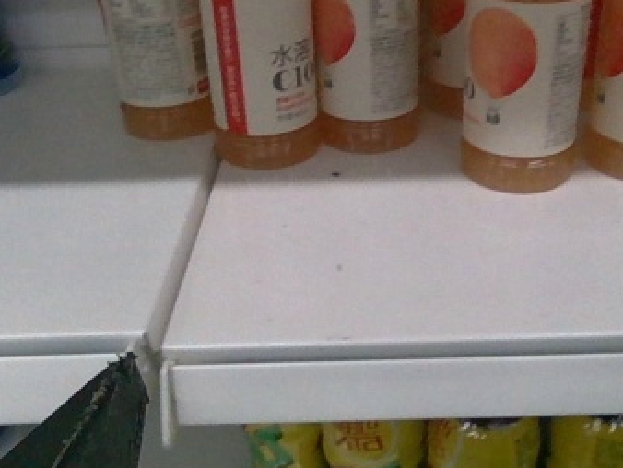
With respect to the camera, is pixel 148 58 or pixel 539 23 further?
pixel 148 58

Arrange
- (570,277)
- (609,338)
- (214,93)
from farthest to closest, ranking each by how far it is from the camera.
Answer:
(214,93)
(570,277)
(609,338)

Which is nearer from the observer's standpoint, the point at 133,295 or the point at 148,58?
the point at 133,295

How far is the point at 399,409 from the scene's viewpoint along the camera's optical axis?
12.44 inches

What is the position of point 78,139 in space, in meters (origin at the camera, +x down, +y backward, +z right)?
(-0.060, -0.478, -0.146)

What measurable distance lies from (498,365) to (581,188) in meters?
0.142

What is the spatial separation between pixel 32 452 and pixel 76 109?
1.544 ft

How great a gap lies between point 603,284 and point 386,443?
0.568ft

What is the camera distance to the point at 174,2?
0.423m

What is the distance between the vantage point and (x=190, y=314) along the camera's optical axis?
32.7 cm

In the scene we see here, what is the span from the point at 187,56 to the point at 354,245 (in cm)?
16.4

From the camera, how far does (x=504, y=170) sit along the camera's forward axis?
15.35 inches

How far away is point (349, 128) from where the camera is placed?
43.8 cm

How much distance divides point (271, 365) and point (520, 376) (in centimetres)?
10.4

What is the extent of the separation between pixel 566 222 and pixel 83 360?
238mm

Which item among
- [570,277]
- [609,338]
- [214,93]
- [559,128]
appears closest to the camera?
[609,338]

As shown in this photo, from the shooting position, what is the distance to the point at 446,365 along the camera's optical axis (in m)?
0.305

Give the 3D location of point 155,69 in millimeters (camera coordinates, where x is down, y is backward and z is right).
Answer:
(-97, -441, -90)

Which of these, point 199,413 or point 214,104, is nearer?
point 199,413

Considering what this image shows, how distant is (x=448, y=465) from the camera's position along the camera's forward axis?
0.427m

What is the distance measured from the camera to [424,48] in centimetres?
46.7

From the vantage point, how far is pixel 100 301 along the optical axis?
0.328 metres

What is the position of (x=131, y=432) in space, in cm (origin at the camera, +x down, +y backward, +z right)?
(2.6, -9.8, -2.3)
